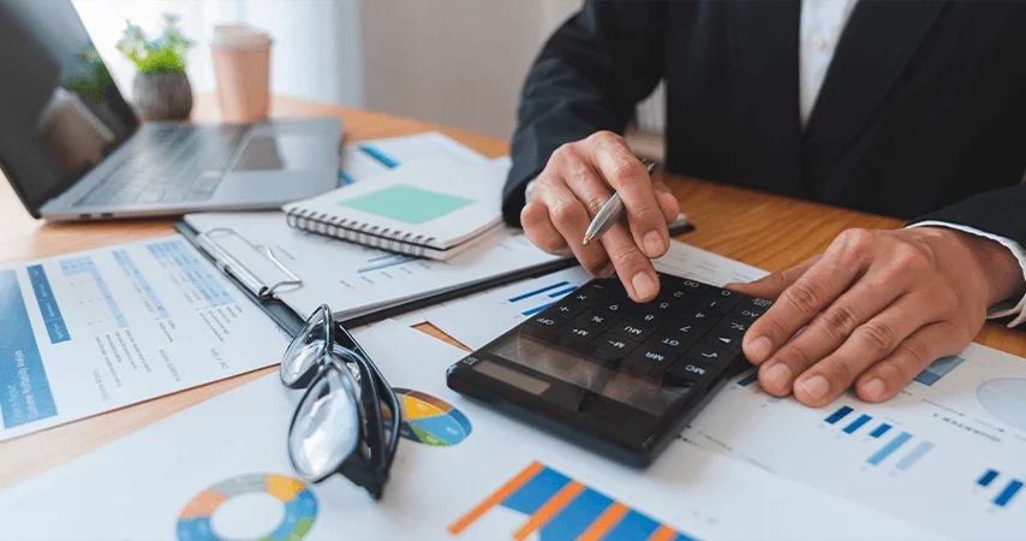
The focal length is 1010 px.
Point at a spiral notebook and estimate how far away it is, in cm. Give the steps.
Position in the image: (411, 209)
Opposite edges: (288, 221), (500, 197)
Size in pixels = sqrt((500 - 288)**2 + (221 - 197)**2) = 213 px
Real size ~ 14.4 cm
Distance from the camera = focal length * real size / size in pixels = 1010 * 14.4 / 213 = 68.3 cm
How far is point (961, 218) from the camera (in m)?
0.579
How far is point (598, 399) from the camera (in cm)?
45.2
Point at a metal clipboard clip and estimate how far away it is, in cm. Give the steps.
Position in the image: (240, 267)
Opposite edges: (197, 235), (300, 286)
Size in pixels = sqrt((300 - 197)**2 + (286 - 235)**2) = 115 px
Real size ~ 6.9 cm
Distance from the camera = focal length * real size / size in pixels = 1010 * 6.9 / 115 = 60.6 cm
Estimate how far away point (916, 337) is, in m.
0.509
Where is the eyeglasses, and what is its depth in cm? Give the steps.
Position in the image: (338, 406)
Opposite edges: (314, 313), (374, 498)
Size in pixels = sqrt((374 - 314)**2 + (498 - 313)**2) = 194 px
Real size ~ 8.4 cm
Distance from the camera = focal length * real size / size in pixels = 1010 * 8.4 / 194 = 43.7 cm
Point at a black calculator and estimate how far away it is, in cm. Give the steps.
Position in the image: (615, 364)
Opposite edges: (452, 388), (771, 302)
Size in pixels = sqrt((771 - 452)**2 + (388 - 302)**2) = 330 px
Real size ~ 15.8 cm
Distance from the camera = focal length * real size / size in pixels = 1010 * 15.8 / 330 = 48.4 cm
